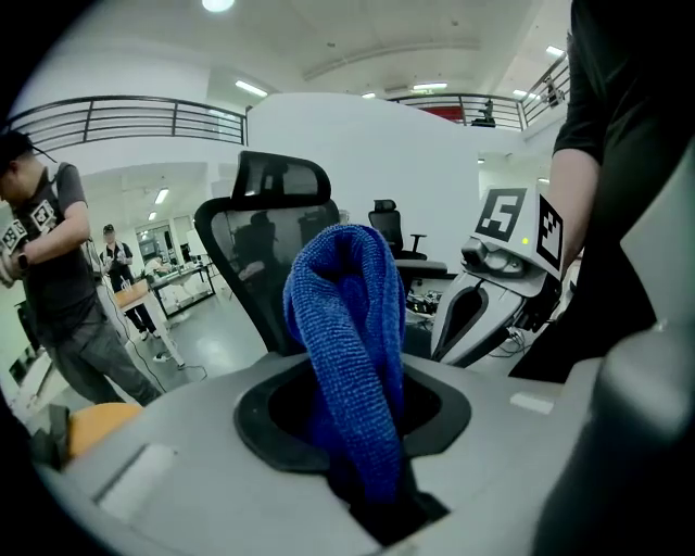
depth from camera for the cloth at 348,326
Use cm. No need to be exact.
About 7 centimetres
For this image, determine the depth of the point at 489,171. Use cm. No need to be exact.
About 286 centimetres
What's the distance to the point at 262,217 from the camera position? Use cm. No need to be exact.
About 44 centimetres
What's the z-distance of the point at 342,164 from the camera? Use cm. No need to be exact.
About 210 centimetres
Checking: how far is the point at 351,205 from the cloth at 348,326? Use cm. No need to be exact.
About 243 centimetres
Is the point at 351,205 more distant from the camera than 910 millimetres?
Yes
